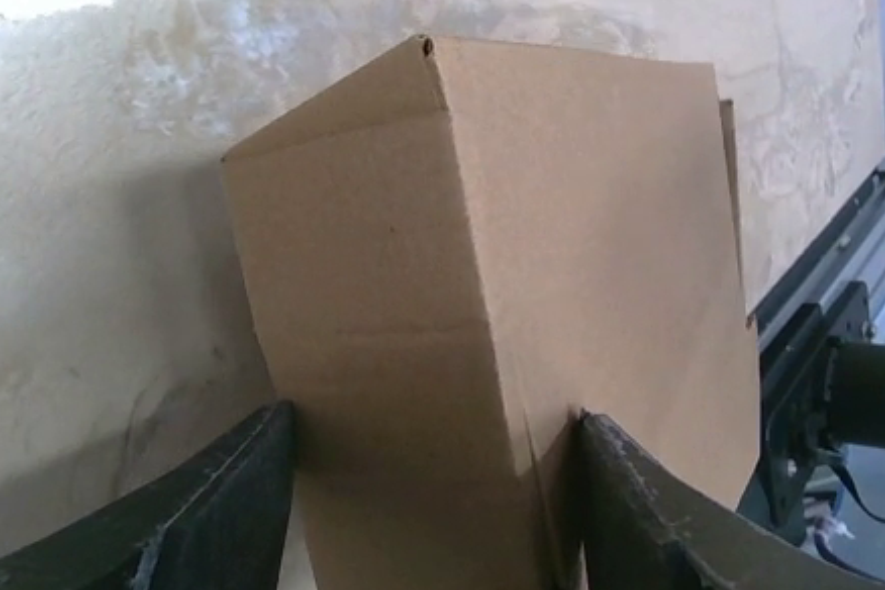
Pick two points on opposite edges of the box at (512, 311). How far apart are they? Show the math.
Physical size ≈ 8.1 cm
Edge pixels: (452, 38), (560, 527)
Apparent size = sqrt((560 - 452)^2 + (527 - 38)^2) = 501 px
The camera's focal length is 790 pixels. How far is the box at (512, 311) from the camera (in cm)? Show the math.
Depth = focal length * physical size / apparent size = 790 * 8.1 / 501 = 12.8 cm
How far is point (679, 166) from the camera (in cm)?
21.0
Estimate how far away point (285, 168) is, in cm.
13.1
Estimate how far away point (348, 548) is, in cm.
14.6
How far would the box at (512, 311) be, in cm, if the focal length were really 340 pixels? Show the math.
Depth = focal length * physical size / apparent size = 340 * 8.1 / 501 = 5.5 cm
